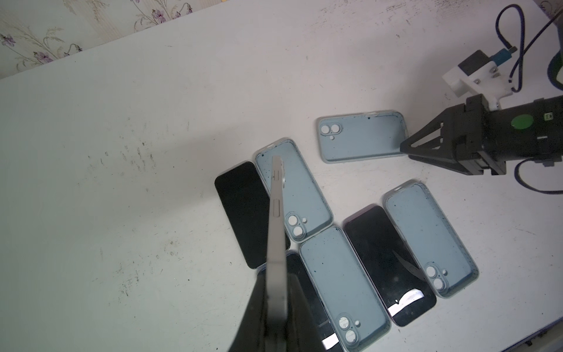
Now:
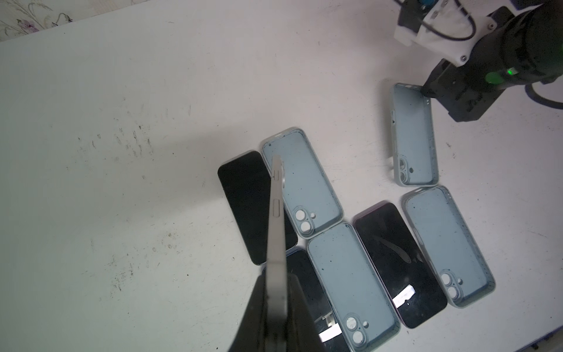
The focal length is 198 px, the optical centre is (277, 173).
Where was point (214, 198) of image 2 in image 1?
[211, 207]
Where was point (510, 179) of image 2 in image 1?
[496, 179]
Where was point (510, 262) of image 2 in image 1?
[498, 260]
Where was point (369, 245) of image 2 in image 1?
[359, 247]
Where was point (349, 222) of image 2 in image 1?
[339, 225]
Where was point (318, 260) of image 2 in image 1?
[310, 263]
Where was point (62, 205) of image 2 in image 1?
[74, 218]
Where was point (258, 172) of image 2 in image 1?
[251, 182]
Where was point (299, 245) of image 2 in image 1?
[292, 248]
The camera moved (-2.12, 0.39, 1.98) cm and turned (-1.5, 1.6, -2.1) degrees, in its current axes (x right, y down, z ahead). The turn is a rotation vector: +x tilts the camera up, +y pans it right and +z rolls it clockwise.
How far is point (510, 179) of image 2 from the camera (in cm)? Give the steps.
Match in image 1: (496, 179)
Lens distortion: small
Without the rotation = (496, 179) rotated by (1.5, -1.6, 2.1) degrees = (484, 181)
Disparity in x = 484 − 510 = -26 px
Pixels from centre = 484 − 277 = 207 px
Depth = (focal length × move right − pixels from centre × move ahead) / disparity = (198 × (-2.12) − 207 × 1.98) / (-26) = (-419.76 − 409.86) / (-26) = -829.62 / (-26) = 31.9 cm
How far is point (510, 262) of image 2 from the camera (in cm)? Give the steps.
Match in image 1: (498, 260)
Lens distortion: small, but non-square pixels can throw off triangulation
Depth by eye ≈ 29.0 cm
